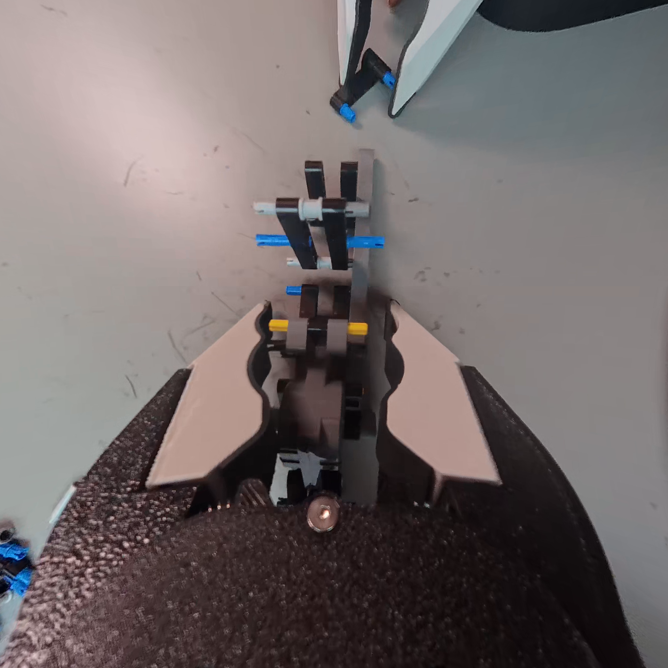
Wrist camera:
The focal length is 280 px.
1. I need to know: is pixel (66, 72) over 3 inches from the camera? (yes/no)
Yes
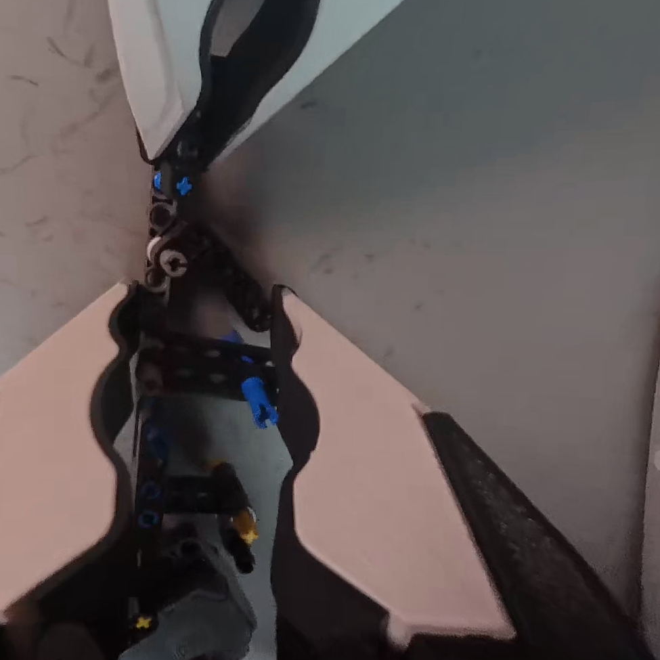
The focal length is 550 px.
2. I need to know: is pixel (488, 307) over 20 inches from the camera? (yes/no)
No
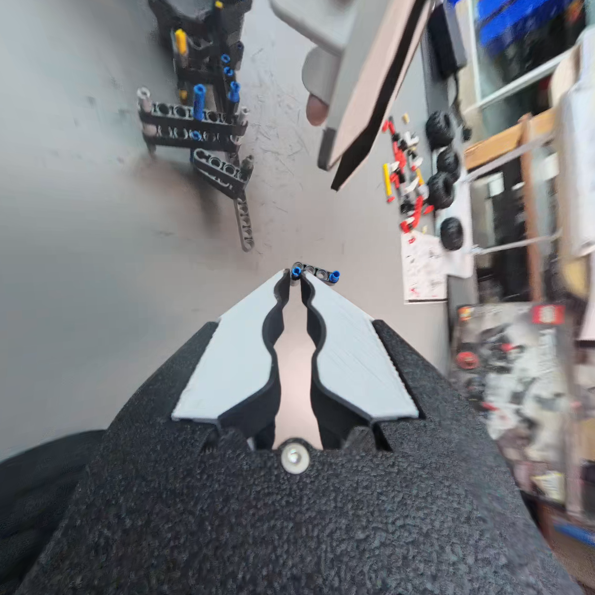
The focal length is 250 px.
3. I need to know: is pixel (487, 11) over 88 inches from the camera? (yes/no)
Yes
